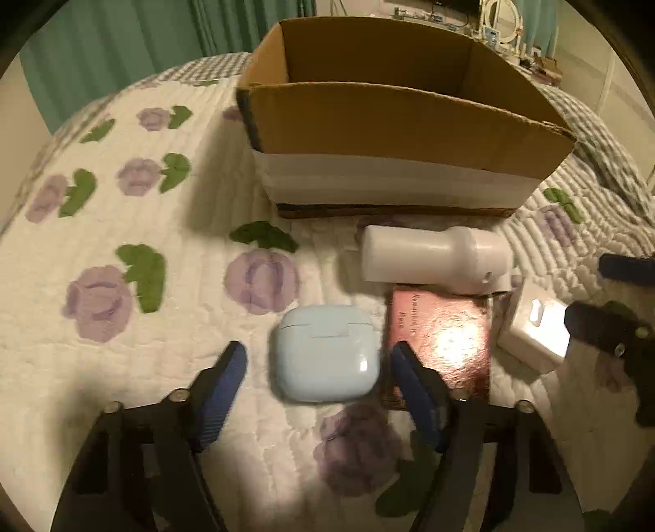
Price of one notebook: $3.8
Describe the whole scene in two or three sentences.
An open cardboard box sits on a quilted bedspread decorated with purple flowers and green leaves. In front of it are a white cylindrical object, a pale blue case, a shiny pinkish flat item and a small white block. Black gripper fingers reach in from the bottom and right edges, and a teal curtain hangs in the background.
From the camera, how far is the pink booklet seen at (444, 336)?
approx. 12.8 centimeters
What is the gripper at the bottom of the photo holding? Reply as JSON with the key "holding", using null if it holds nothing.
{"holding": null}
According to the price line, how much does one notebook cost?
$3.8
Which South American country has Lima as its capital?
Peru
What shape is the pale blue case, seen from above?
A rounded square
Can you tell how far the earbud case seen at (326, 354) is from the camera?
approx. 11.0 centimeters
